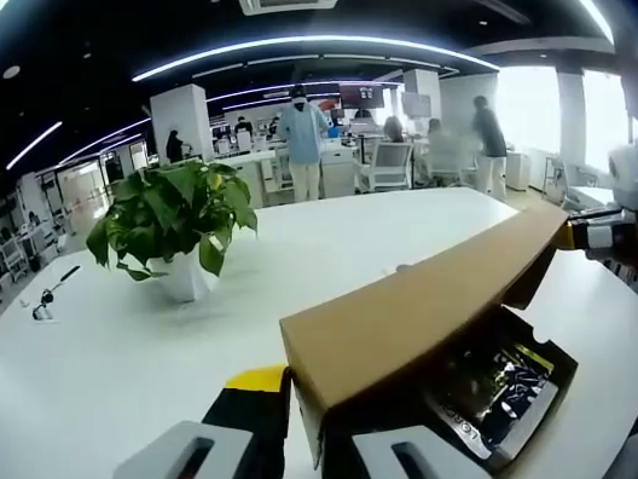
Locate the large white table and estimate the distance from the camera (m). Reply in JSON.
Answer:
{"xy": [125, 358], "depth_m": 0.338}

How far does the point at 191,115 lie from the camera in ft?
14.09

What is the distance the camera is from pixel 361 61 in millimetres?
4347

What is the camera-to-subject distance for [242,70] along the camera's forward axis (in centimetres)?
426.0

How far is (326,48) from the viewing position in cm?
371.3

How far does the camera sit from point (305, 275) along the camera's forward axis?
1.859ft

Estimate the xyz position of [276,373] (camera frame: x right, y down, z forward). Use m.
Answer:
(-0.016, 0.052, 0.089)

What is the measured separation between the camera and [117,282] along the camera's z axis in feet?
1.94

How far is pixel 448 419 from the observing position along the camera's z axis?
181mm

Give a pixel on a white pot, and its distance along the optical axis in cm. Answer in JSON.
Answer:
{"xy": [187, 280], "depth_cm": 47.4}

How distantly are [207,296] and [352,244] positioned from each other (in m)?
0.39

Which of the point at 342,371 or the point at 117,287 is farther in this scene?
the point at 117,287

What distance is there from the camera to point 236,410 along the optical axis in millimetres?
65

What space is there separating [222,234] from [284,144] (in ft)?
8.07

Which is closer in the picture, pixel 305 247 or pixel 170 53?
pixel 305 247

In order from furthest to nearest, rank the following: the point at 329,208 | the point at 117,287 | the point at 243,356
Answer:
the point at 329,208 → the point at 117,287 → the point at 243,356

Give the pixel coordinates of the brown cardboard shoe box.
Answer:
(476, 333)

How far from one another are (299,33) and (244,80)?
2546mm

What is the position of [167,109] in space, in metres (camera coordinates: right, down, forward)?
(-3.098, -2.748, 4.104)

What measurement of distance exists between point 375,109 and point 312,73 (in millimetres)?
3208
